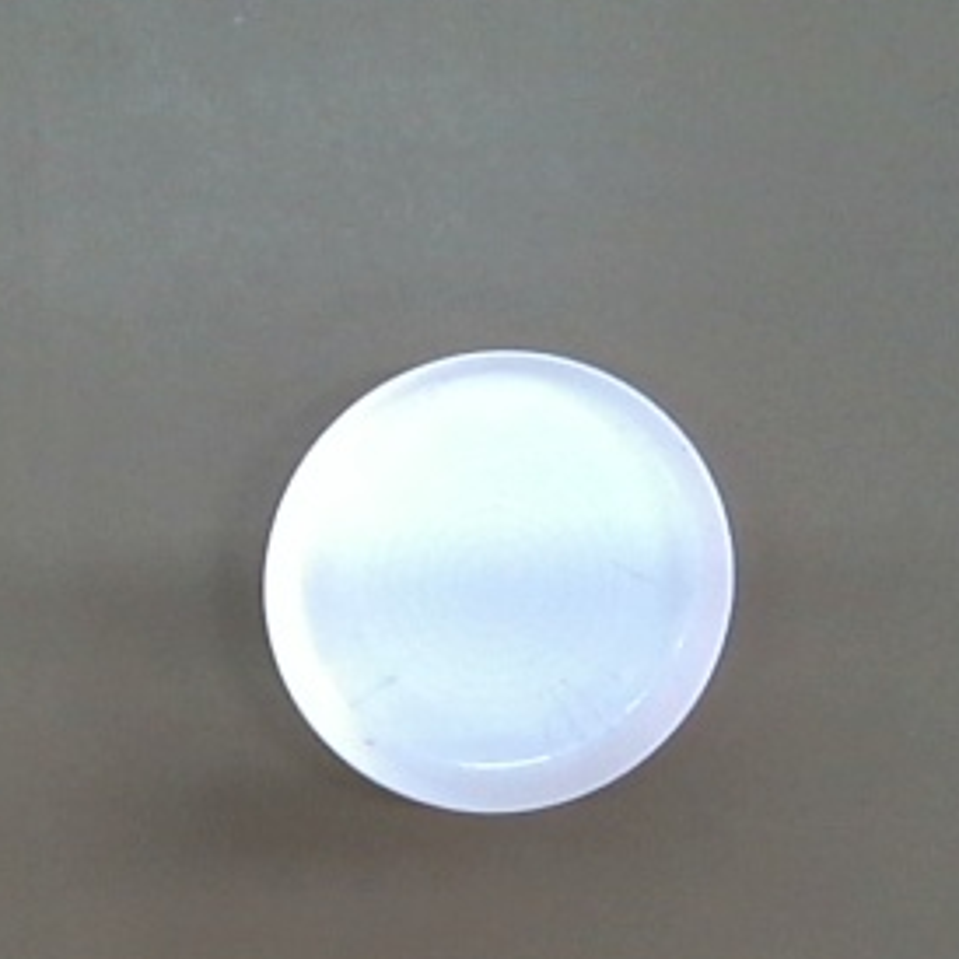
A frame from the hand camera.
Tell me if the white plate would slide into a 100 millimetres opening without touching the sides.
Nope
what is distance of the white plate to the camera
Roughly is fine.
Around 544 millimetres
